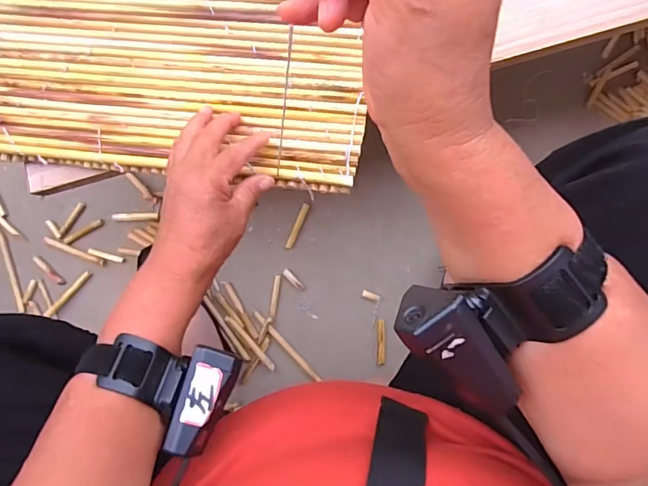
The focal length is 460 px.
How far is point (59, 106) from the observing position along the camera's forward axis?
1.369 feet

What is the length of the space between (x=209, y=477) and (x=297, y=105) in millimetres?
309

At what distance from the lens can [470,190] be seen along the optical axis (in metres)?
0.207

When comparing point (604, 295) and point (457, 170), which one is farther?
point (604, 295)

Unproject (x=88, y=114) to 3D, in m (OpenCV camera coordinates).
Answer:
(-0.230, -0.126, 0.417)

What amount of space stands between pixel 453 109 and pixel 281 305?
557 mm

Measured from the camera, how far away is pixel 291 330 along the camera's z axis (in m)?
0.712

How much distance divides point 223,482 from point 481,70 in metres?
0.301

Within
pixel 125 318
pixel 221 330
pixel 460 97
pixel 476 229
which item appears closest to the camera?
pixel 460 97

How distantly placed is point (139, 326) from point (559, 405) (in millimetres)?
255

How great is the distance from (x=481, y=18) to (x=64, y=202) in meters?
0.724

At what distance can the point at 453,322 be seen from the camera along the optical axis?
22.7 cm

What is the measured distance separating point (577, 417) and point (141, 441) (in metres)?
0.251

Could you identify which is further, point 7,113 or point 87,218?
point 87,218

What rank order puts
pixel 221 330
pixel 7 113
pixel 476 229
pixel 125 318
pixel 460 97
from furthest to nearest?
1. pixel 221 330
2. pixel 7 113
3. pixel 125 318
4. pixel 476 229
5. pixel 460 97

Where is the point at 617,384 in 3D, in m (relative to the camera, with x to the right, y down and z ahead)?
(0.132, 0.062, 0.233)

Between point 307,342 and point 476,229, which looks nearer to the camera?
point 476,229

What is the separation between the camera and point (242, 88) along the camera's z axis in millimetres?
423

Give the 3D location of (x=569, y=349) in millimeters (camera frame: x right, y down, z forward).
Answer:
(112, 47, 233)

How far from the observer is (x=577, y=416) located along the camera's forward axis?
9.88 inches

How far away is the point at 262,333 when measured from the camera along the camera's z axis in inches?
27.90

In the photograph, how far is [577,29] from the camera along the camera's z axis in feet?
1.413

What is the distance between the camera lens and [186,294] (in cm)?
34.0
